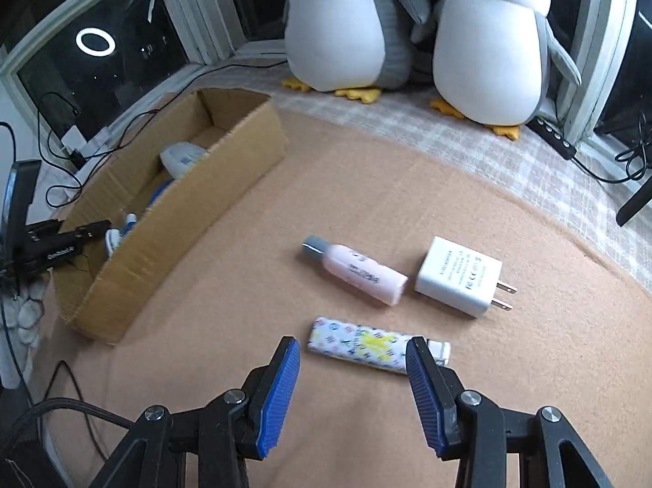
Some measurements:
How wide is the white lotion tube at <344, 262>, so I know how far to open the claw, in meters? 0.019 m
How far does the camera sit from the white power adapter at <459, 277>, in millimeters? 156 mm
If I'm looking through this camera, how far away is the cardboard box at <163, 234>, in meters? 0.178 m
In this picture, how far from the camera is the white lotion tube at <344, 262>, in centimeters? 17.4 cm
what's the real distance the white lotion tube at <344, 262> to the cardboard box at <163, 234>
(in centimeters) 14.2 cm
